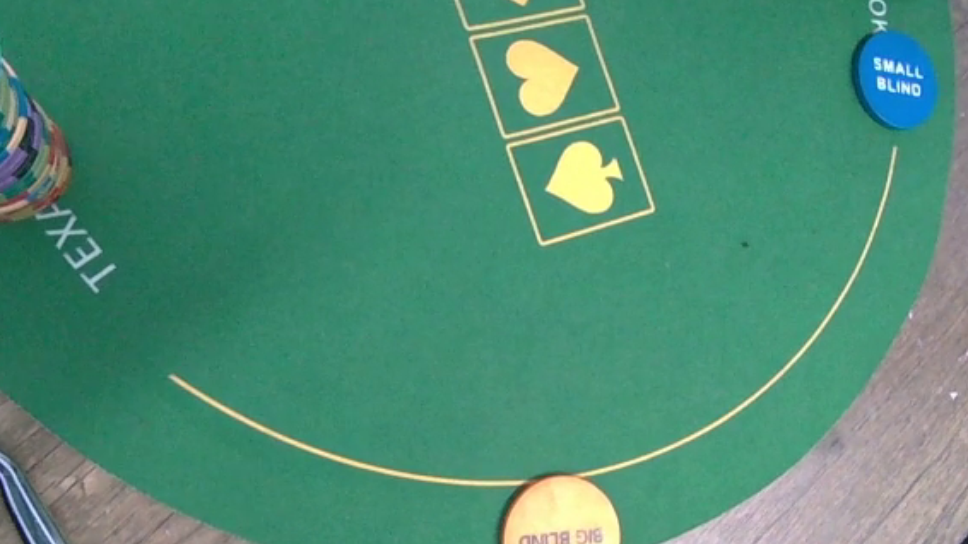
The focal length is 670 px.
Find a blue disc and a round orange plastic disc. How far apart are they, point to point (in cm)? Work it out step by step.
Blue disc: at (895, 69), depth ≈ 32.5 cm
Round orange plastic disc: at (560, 536), depth ≈ 25.9 cm
Offset across the image ≈ 27.2 cm
Depth offset = 32.5 - 25.9 = 6.6 cm
Distance = √(offset across the image² + depth offset²) = √(27.2² + 6.6²) = 28.0 cm
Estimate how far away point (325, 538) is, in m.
0.24
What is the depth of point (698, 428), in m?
0.28
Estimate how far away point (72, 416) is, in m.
0.22
